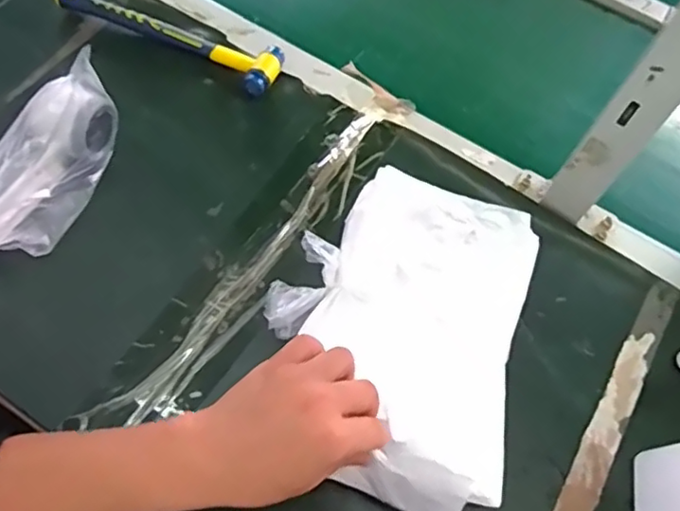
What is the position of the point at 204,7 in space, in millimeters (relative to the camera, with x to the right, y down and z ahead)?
(-151, -274, 676)

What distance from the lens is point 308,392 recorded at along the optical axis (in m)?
0.359

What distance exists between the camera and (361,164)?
57.7 cm

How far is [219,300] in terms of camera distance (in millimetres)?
507

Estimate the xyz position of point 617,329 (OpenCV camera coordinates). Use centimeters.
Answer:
(24.2, 6.5, 53.6)

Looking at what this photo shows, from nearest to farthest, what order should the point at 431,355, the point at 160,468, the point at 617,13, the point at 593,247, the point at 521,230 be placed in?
the point at 160,468, the point at 431,355, the point at 521,230, the point at 593,247, the point at 617,13

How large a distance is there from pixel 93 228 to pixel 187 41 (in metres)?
0.217

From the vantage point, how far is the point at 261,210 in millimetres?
560

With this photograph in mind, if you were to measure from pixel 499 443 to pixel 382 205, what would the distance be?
20.3 centimetres

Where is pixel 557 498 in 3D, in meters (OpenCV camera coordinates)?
(0.166, 0.185, 0.462)

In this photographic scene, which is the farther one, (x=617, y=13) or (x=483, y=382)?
(x=617, y=13)

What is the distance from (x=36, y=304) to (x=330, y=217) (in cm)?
32.8

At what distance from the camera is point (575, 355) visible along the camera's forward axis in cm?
52.0

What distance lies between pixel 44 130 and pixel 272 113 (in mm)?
217

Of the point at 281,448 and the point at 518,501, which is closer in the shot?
the point at 281,448

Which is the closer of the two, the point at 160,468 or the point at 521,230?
the point at 160,468

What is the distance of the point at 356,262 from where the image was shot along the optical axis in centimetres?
47.3

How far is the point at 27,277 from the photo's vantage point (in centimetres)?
61.2

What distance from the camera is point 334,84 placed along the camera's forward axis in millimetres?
646

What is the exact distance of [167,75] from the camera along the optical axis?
0.616 meters

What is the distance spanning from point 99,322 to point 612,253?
534mm

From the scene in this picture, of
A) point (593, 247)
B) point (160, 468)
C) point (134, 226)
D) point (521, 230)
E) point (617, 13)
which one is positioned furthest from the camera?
point (617, 13)

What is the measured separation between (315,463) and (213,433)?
0.062 metres
